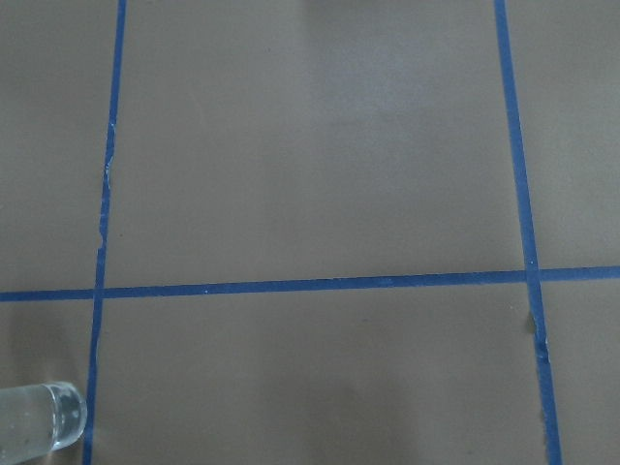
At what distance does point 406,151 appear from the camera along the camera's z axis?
414 millimetres

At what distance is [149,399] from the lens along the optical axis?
0.41m

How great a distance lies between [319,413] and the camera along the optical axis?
384mm

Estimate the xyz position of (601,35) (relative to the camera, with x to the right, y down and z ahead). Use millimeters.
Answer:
(261, -176, 401)

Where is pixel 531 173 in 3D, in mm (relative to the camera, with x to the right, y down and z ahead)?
(192, -50, 390)

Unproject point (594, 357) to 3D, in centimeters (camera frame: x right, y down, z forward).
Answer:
(22.5, 10.1, 35.4)

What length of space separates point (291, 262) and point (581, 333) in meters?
0.25

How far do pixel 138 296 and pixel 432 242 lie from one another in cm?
28.3

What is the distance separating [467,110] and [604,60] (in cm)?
12.5

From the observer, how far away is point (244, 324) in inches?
16.16

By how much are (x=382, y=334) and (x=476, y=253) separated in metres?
0.11

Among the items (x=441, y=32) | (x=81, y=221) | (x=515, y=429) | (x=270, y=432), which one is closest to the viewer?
(x=515, y=429)

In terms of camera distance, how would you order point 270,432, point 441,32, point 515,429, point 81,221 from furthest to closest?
point 81,221 > point 441,32 > point 270,432 > point 515,429

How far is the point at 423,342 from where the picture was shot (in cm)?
37.9

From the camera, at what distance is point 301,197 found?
42.4cm

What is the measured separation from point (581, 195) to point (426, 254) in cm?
13.8

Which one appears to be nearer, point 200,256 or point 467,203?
point 467,203

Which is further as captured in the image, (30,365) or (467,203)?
(30,365)

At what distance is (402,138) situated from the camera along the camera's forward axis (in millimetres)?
417

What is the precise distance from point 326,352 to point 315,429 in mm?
65

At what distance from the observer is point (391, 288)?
1.289ft

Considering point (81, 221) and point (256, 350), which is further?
point (81, 221)

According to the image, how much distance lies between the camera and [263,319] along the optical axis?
0.41 metres
